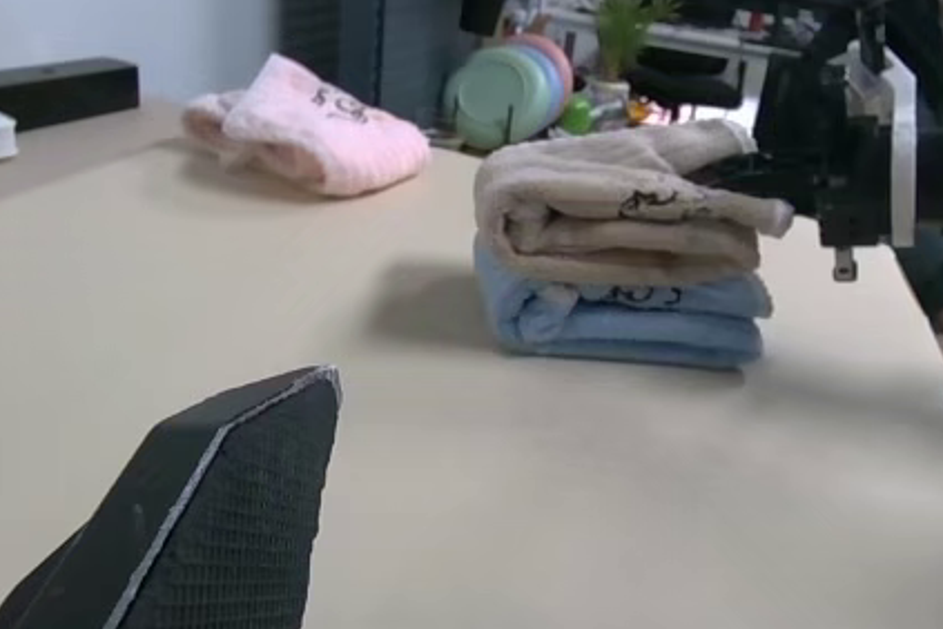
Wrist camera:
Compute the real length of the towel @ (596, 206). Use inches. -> Around 5.3 in
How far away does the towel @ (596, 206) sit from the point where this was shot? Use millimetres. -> Around 418 mm
